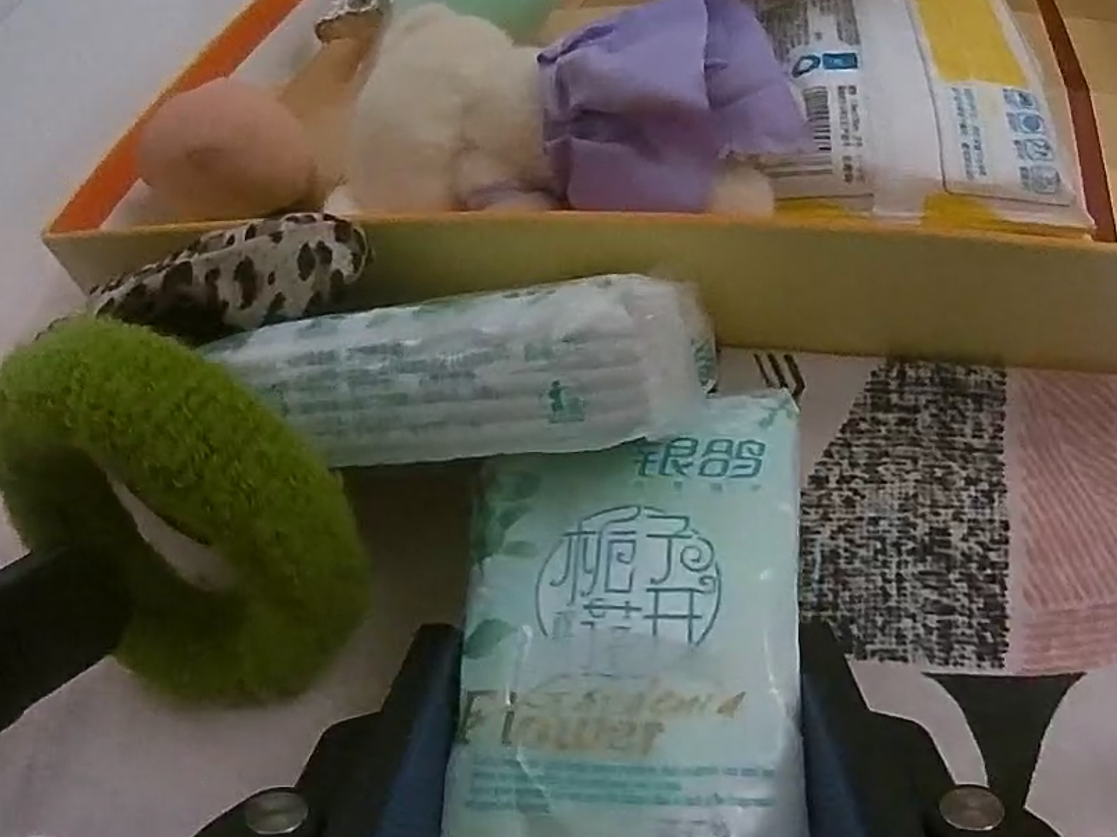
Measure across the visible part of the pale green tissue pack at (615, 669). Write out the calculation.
True size ≈ 4.3 cm
Endpoints: (461, 675), (797, 664)
Size in the image = sqrt((797 - 461)^2 + (675 - 664)^2) = 336 px
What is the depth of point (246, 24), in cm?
25.3
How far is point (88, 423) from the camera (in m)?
0.094
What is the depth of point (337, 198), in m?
0.182
